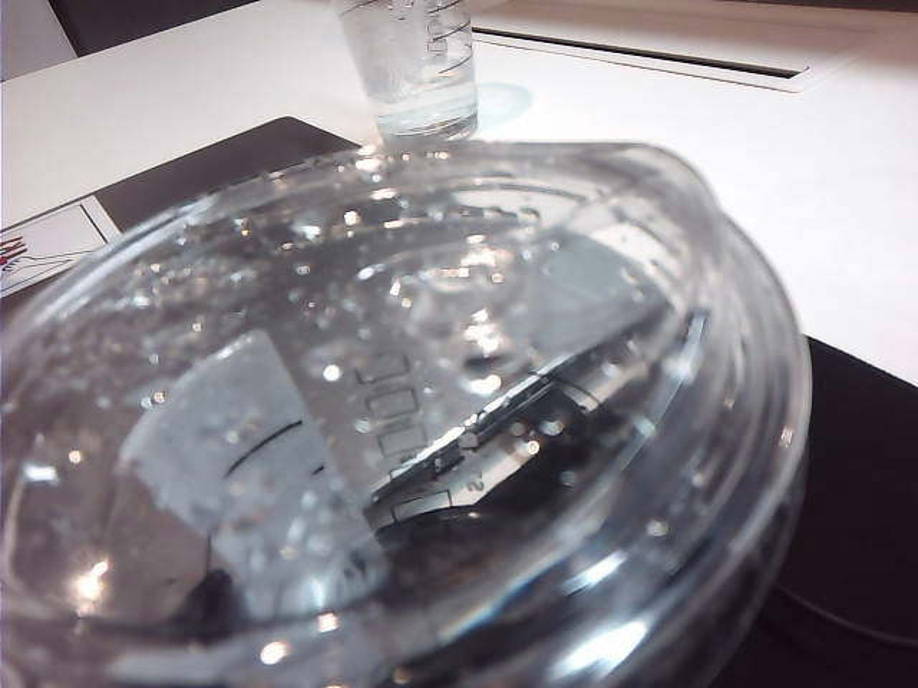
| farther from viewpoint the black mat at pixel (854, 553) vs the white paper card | white paper card |
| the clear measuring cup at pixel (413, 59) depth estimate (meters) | 0.365 |
